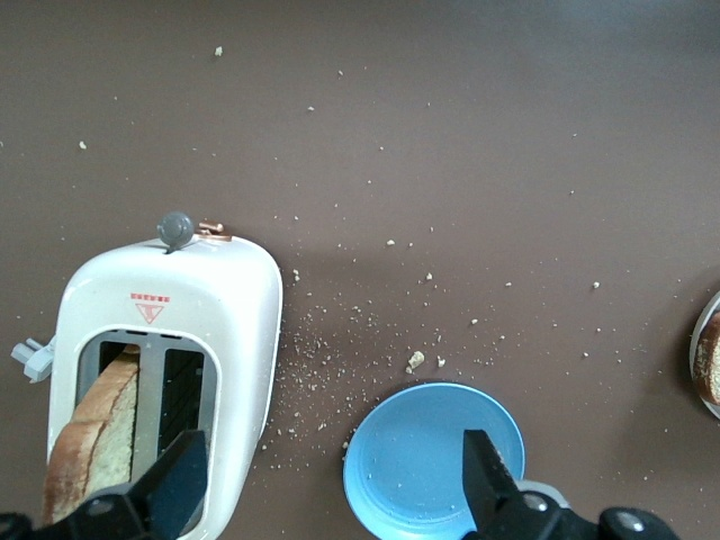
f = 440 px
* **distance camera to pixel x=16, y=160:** 40.4 cm
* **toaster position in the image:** x=214, y=325
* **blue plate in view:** yes
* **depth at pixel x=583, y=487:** 51.2 cm
